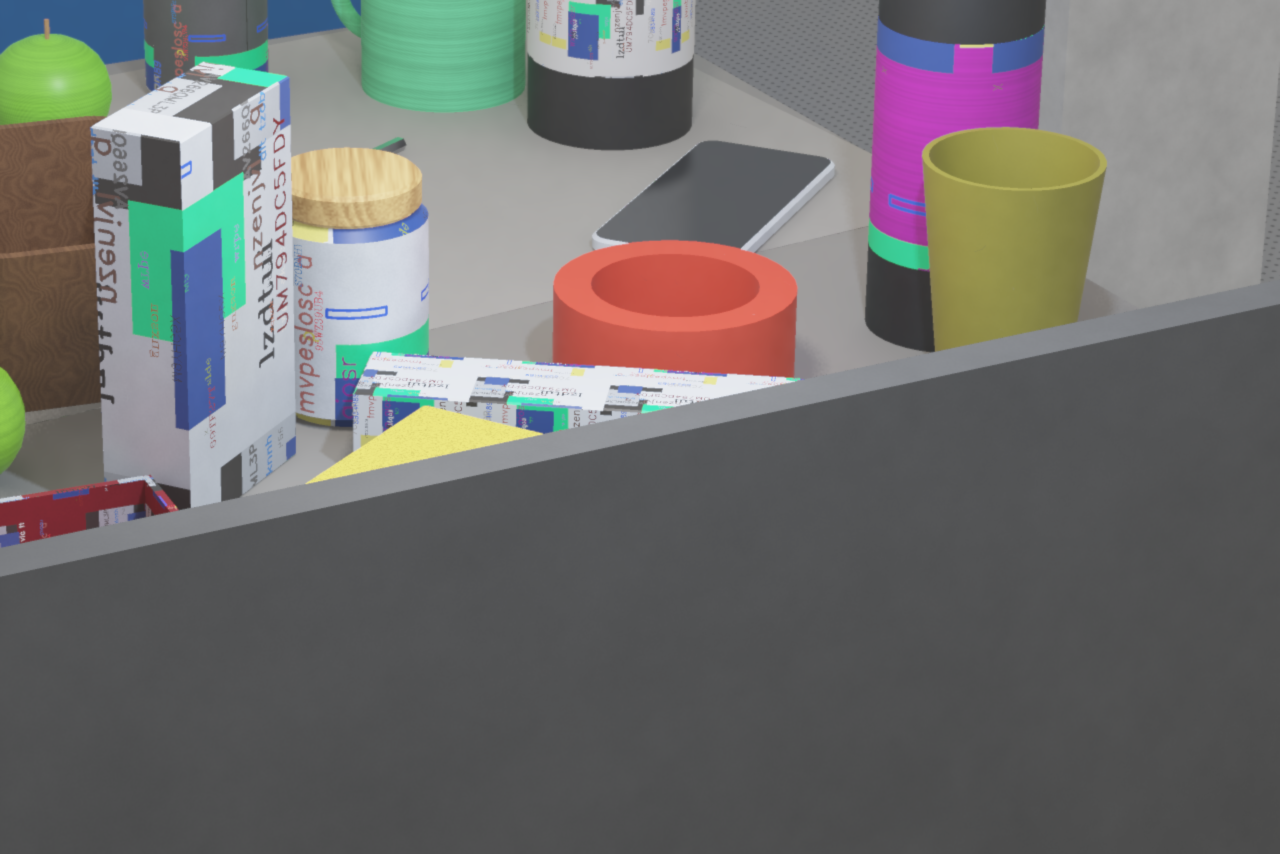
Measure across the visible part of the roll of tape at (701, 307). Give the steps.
Real size ≈ 10.8 cm
Endpoints: (553, 298), (796, 313)
Apparent size = sqrt((796 - 553)^2 + (313 - 298)^2) = 243 px
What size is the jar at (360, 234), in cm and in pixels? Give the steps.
Real size ≈ 10.1 cm
Endpoints: (359, 148), (363, 371)
Apparent size = sqrt((363 - 359)^2 + (371 - 148)^2) = 223 px
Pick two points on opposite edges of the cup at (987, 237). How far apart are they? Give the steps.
Real size ≈ 7.3 cm
Endpoints: (928, 241), (1094, 230)
Apparent size = sqrt((1094 - 928)^2 + (241 - 230)^2) = 166 px
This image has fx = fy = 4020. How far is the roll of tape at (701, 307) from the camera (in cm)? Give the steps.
Depth = focal length * real size / apparent size = 4020 * 10.8 / 243 = 178.7 cm
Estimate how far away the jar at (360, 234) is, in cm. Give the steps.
Depth = focal length * real size / apparent size = 4020 * 10.1 / 223 = 182.1 cm
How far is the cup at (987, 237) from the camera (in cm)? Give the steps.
Depth = focal length * real size / apparent size = 4020 * 7.3 / 166 = 176.8 cm
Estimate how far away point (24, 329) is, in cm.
176.3
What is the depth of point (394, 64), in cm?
214.8
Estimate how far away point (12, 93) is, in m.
2.052
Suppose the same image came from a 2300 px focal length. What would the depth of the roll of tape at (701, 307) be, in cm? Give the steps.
Depth = focal length * real size / apparent size = 2300 * 10.8 / 243 = 102.2 cm
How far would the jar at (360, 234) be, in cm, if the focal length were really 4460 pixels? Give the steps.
Depth = focal length * real size / apparent size = 4460 * 10.1 / 223 = 202.0 cm
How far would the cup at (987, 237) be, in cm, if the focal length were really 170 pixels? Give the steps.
Depth = focal length * real size / apparent size = 170 * 7.3 / 166 = 7.5 cm
